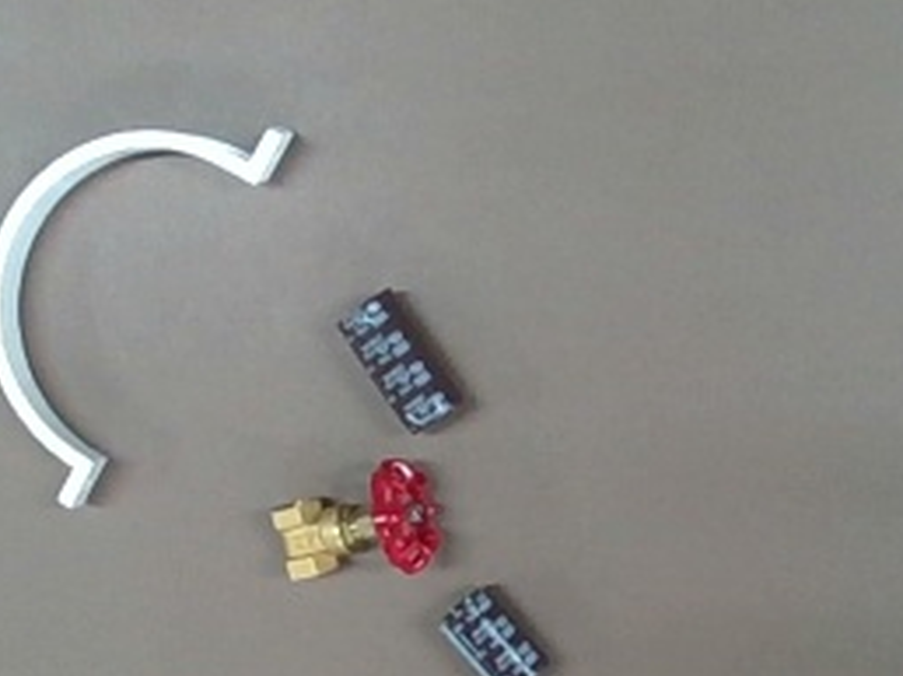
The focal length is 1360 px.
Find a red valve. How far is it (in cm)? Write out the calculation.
Location: (404, 509)
Opposite edges: (387, 460), (423, 566)
Size in the image = sqrt((423 - 387)^2 + (566 - 460)^2) = 112 px
Actual size: about 5.0 cm
Depth = focal length * actual size / size in the image = 1360 * 5.0 / 112 = 60.7 cm
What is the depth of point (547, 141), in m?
0.609
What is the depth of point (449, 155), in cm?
61.4
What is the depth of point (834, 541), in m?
0.628
